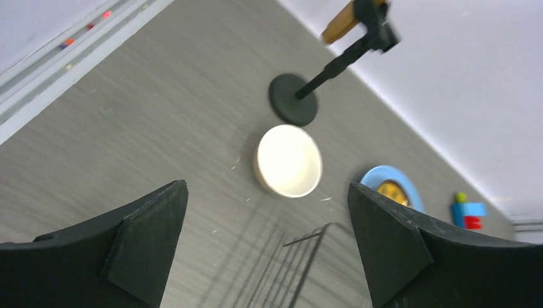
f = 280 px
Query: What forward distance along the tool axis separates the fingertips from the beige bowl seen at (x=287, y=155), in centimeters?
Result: 21.9 cm
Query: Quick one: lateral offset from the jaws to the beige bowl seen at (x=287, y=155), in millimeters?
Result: 31 mm to the right
